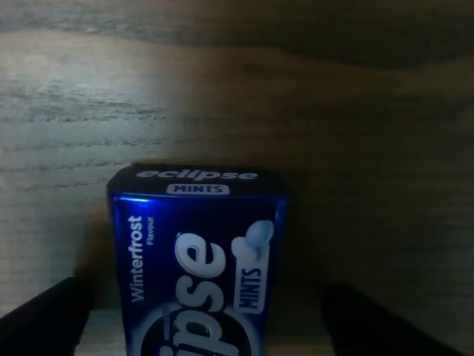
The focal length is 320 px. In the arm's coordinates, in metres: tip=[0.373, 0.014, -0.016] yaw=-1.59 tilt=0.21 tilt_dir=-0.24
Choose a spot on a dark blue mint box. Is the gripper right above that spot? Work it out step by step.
Dark blue mint box: at (197, 262)
Spot straight below the gripper: (209, 280)
Error right in the image ≈ -0.003 m
Error up in the image ≈ 0.021 m
Image right, in the arm's axes = (cos(yaw), sin(yaw)) = (cos(-1.59), sin(-1.59)) = (-0.019, -1.000)
Image up, in the arm's axes = (-sin(yaw), cos(yaw)) = (1.000, -0.019)
Move = error right × image right + error up × image up = -0.003 × (-0.019, -1.000) + 0.021 × (1.000, -0.019) = (0.021, 0.003) m
Goal = tip + move = (0.373, 0.014) + (0.021, 0.003) = (0.394, 0.017) m
Distance to move = √(0.021² + 0.003²) = 0.021 m
Lined up (within 0.02 m)? 0.021 ≥ 0.02, so no
